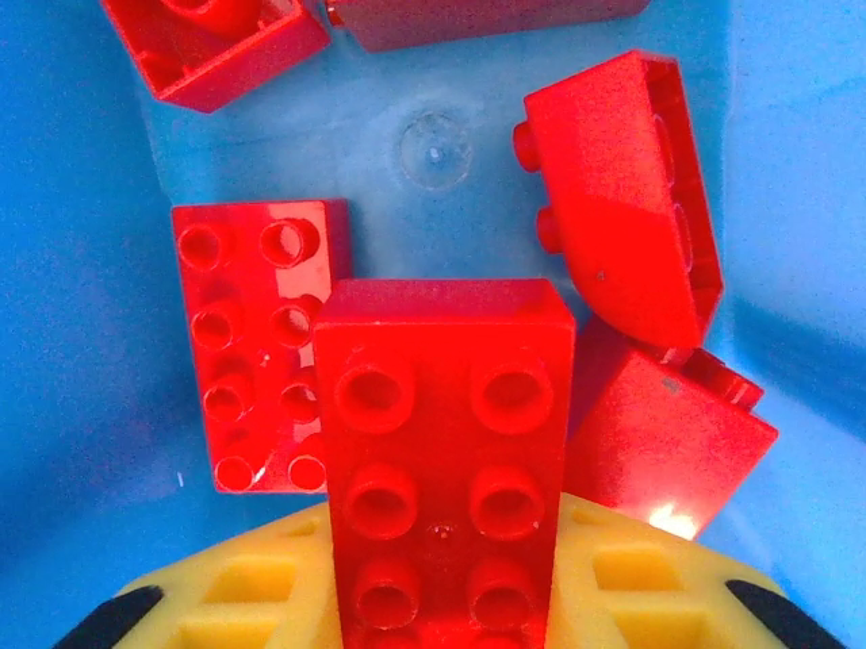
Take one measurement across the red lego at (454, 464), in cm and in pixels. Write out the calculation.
Actual span ≈ 2.8 cm
Opposite edges: (328, 464), (562, 464)
Span in pixels = 562 − 328 = 234 px
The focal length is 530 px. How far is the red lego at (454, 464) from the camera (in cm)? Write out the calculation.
Distance from the camera = focal length × actual span ÷ span in pixels = 530 × 2.8 ÷ 234 = 6.3 cm
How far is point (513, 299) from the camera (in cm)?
6.5
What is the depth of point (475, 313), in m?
0.060
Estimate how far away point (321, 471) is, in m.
0.116
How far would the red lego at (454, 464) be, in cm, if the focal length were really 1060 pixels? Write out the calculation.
Distance from the camera = focal length × actual span ÷ span in pixels = 1060 × 2.8 ÷ 234 = 12.7 cm
